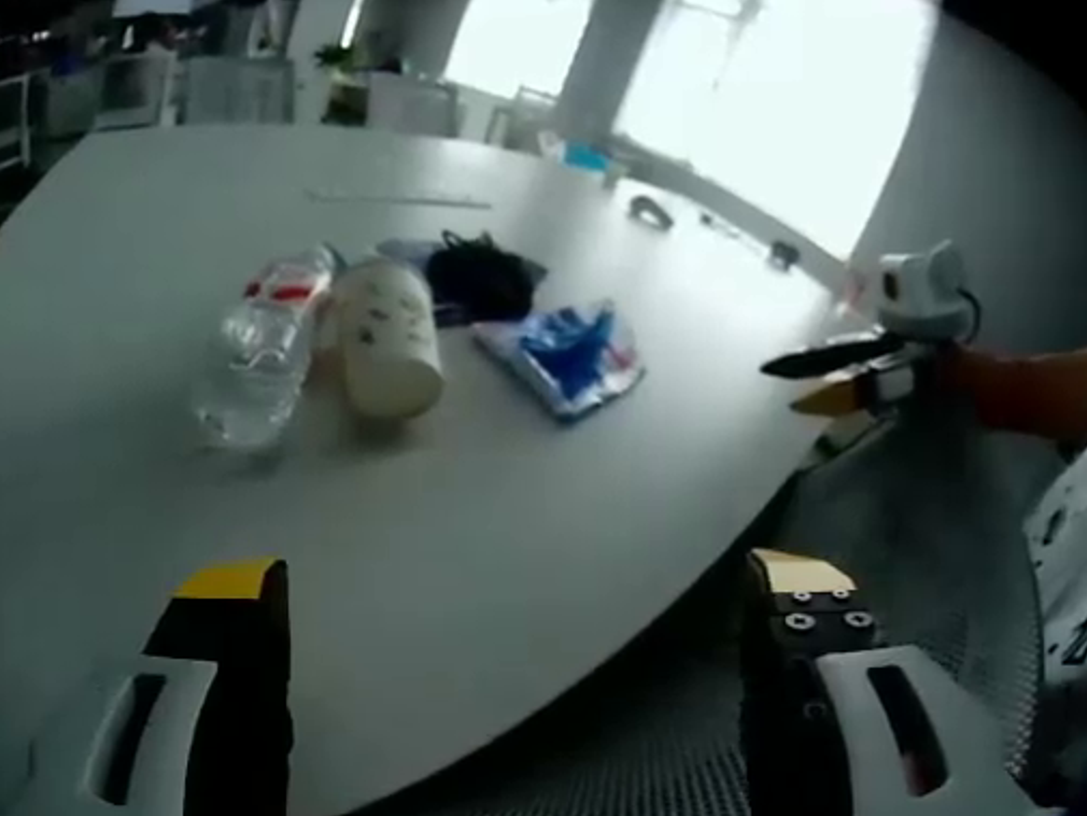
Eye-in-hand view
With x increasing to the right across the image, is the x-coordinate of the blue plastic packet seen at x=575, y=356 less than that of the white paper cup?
No
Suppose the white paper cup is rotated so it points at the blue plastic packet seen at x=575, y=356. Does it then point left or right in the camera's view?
Right
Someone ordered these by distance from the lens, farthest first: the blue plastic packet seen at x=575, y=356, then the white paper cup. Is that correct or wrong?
Correct
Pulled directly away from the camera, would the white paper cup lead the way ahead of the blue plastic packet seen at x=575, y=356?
No
